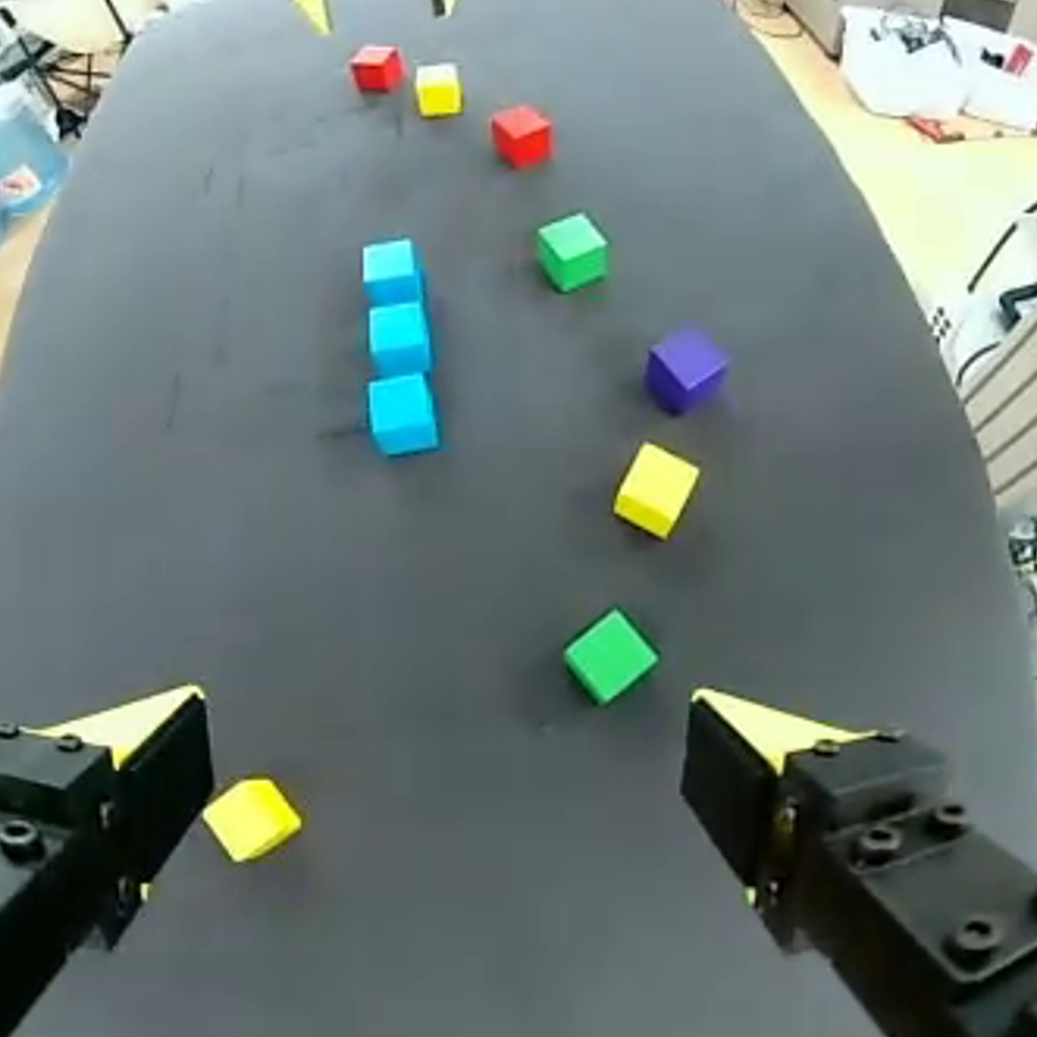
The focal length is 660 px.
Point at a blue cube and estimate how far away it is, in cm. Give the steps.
Position in the image: (402, 405)
Opposite edges: (395, 377), (408, 451)
Size in the image = sqrt((408 - 395)**2 + (451 - 377)**2) = 75 px
Actual size ~ 4.0 cm
Distance from the camera = focal length * actual size / size in the image = 660 * 4.0 / 75 = 35.2 cm
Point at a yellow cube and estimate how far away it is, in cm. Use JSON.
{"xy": [653, 493], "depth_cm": 30.2}
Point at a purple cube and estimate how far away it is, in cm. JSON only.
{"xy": [687, 368], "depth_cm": 32.5}
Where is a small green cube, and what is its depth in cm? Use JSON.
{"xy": [612, 656], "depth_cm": 27.7}
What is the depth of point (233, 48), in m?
0.589
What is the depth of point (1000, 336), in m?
0.732
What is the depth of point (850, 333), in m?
0.350
